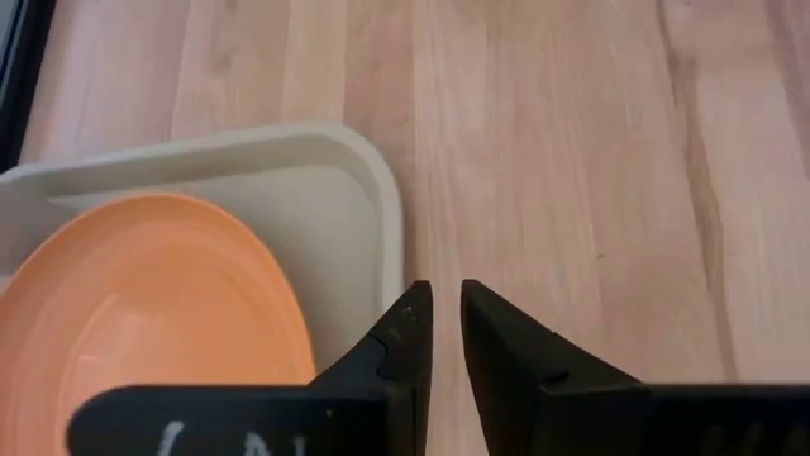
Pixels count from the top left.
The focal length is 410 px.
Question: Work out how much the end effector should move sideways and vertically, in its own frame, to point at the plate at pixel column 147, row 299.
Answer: 19.6 centimeters to the left, then 8.8 centimeters down

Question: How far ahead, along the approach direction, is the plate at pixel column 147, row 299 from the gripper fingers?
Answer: ~15.7 centimeters

